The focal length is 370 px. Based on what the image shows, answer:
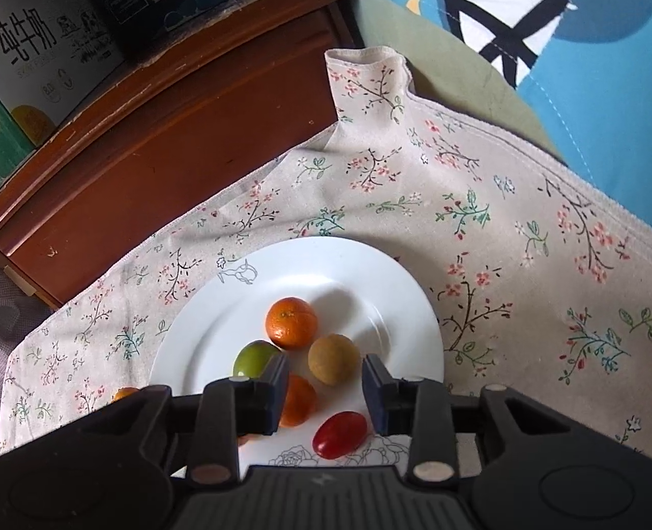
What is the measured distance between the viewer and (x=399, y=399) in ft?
0.317

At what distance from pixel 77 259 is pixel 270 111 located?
0.268 meters

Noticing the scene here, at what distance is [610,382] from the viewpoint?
151 millimetres

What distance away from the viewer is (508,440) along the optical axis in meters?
0.062

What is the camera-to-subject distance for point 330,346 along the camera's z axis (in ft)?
0.661

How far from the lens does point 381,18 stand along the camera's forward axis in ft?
0.794

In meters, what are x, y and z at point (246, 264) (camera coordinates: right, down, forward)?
(-0.061, 0.000, 0.286)

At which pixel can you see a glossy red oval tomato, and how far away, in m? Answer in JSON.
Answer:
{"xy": [341, 435], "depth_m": 0.175}

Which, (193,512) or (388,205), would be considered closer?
(193,512)

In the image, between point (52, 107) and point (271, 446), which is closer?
point (271, 446)

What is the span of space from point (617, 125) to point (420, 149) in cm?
20.2

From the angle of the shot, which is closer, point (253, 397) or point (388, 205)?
point (253, 397)

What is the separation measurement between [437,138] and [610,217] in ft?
0.441

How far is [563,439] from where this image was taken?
58 mm

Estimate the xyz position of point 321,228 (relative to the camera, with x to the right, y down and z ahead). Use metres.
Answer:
(-0.003, -0.028, 0.286)

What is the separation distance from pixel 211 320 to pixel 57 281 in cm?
25.6

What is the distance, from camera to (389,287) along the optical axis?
0.229 meters

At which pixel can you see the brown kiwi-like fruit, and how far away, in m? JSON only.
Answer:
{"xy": [334, 359], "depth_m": 0.196}

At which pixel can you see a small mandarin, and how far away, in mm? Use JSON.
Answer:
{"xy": [291, 323], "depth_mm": 222}

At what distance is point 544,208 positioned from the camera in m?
0.167
